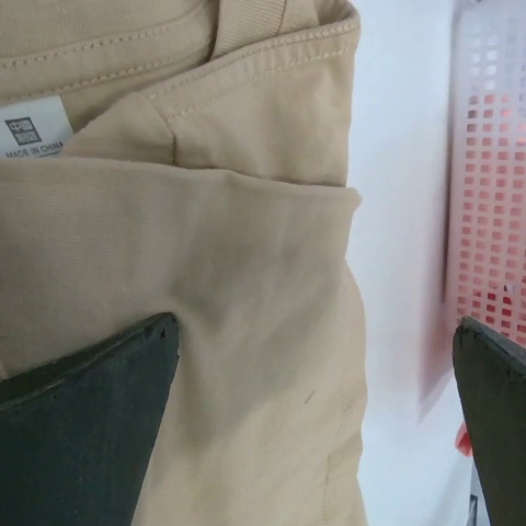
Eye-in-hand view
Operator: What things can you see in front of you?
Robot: Folded tan garment, pinkish perforated plastic basket, white surface
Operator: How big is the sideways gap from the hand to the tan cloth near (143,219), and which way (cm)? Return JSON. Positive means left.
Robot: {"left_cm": 4.4}
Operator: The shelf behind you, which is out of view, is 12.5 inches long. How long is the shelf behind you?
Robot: The shelf behind me is 12.5 inches long.
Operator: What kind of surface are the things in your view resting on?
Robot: They are resting on a plain white surface.
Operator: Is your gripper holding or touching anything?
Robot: The left finger appears to be pressing against the tan fabric, but nothing is gripped between both fingers.
